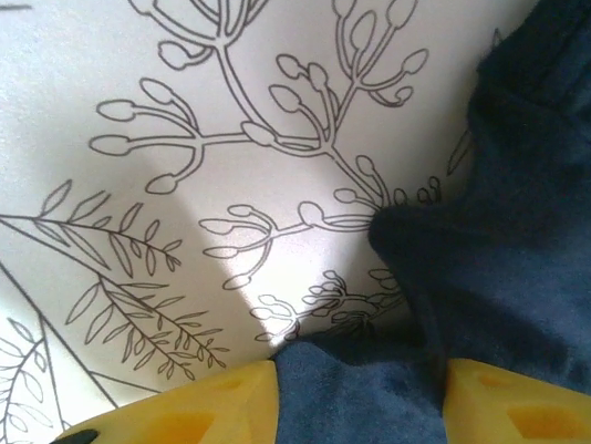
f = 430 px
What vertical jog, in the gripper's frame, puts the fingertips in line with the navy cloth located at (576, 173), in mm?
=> 44mm up.
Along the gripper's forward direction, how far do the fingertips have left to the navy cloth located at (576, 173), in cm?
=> Around 0.8cm.
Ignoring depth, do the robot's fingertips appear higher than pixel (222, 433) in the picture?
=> Yes.
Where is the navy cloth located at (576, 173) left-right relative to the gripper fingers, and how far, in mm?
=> 41mm to the right.
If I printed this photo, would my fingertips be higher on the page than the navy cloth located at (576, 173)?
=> No.
